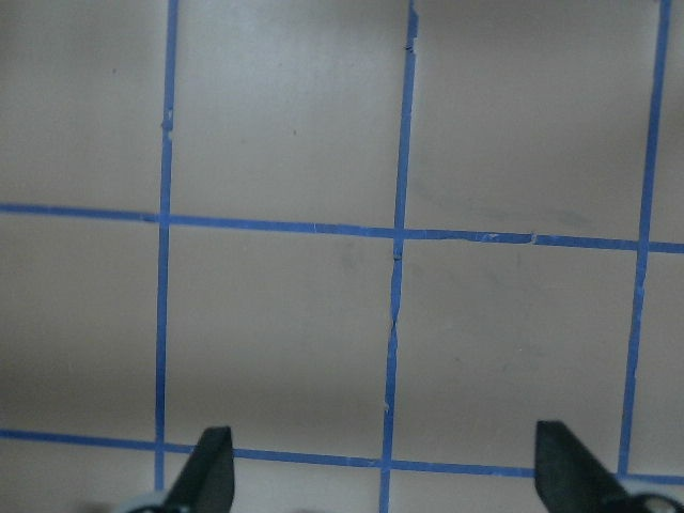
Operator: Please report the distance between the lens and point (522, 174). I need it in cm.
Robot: 48.9 centimeters
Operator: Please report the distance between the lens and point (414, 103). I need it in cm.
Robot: 49.0 centimeters
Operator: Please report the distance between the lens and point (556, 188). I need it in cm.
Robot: 48.7 centimeters
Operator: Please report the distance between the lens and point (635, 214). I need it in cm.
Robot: 48.4 centimeters
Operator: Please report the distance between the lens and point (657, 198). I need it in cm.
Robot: 48.2 centimeters
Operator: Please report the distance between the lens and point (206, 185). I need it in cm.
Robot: 50.8 centimeters
